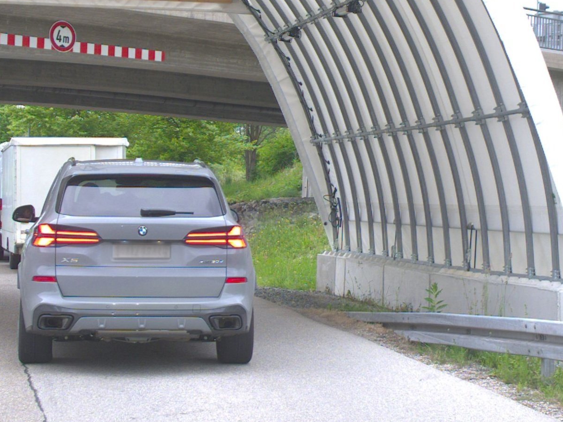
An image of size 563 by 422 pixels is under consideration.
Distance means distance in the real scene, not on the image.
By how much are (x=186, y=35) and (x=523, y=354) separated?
2788cm

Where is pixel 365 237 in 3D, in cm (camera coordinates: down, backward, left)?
(42, -2554, -134)

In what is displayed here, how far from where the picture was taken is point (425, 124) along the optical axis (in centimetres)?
2069

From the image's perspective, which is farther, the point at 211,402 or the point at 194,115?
the point at 194,115

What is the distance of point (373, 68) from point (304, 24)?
7.74ft

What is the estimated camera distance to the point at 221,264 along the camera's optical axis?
12709 mm

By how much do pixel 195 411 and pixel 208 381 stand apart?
5.68 feet

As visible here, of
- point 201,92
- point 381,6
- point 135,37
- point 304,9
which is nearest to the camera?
point 381,6

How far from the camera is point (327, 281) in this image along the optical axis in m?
27.2

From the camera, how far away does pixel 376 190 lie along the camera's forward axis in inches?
941

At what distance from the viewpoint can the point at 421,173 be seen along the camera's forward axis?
2146 centimetres

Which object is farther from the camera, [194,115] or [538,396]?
[194,115]

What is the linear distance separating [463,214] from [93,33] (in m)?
20.0

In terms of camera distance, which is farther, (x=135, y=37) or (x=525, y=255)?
(x=135, y=37)

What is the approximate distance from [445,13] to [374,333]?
3722 millimetres

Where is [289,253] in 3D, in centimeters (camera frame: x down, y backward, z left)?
(88, -3307, -18)

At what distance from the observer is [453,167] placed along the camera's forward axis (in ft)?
65.9

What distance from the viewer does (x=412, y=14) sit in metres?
19.2

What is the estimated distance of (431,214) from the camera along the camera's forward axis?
21494 mm

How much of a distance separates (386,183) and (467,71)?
16.5 ft

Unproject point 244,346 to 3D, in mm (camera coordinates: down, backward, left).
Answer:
(1115, -13269, 308)

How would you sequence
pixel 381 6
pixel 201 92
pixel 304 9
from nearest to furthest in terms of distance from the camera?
1. pixel 381 6
2. pixel 304 9
3. pixel 201 92

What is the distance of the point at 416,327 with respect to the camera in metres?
17.2
